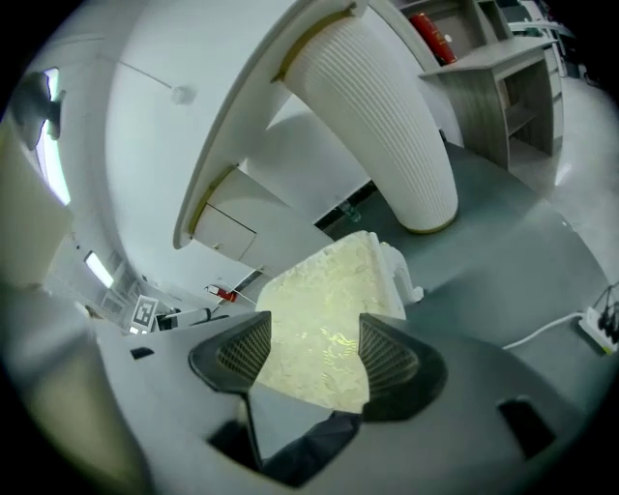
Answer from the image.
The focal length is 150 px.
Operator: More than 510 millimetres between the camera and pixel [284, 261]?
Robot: Yep.
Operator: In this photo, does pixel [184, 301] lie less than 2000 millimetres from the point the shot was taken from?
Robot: Nope.
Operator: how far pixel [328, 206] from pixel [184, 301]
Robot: About 3848 millimetres.
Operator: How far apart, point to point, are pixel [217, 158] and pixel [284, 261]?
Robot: About 494 millimetres.
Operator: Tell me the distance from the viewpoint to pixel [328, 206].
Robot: About 1004 millimetres.
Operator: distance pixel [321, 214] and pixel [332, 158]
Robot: About 397 millimetres.
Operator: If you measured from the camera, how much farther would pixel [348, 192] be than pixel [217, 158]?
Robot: About 566 millimetres.
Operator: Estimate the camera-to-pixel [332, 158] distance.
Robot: About 771 millimetres.
